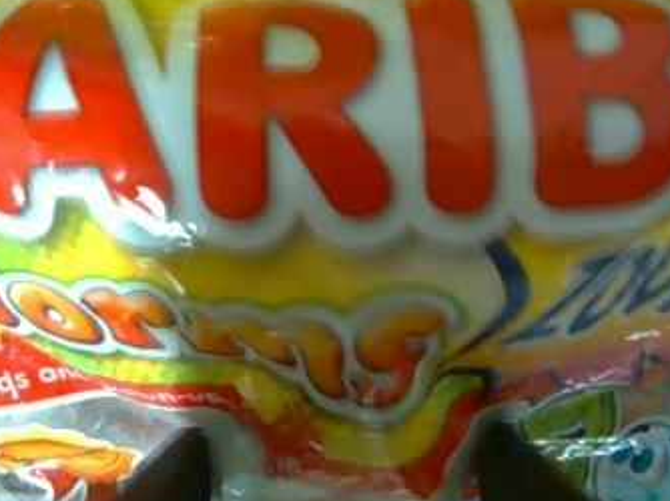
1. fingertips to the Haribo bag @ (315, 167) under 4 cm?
no
